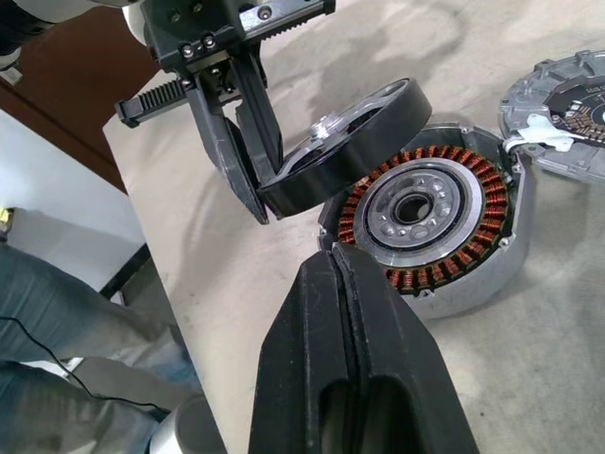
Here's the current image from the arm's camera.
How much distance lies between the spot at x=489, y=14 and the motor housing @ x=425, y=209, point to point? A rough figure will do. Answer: roughly 17 centimetres
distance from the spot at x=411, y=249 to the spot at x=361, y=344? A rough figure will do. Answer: roughly 9 centimetres
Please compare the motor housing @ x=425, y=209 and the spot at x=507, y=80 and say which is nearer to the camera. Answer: the motor housing @ x=425, y=209
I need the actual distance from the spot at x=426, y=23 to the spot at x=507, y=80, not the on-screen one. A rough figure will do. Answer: roughly 9 centimetres
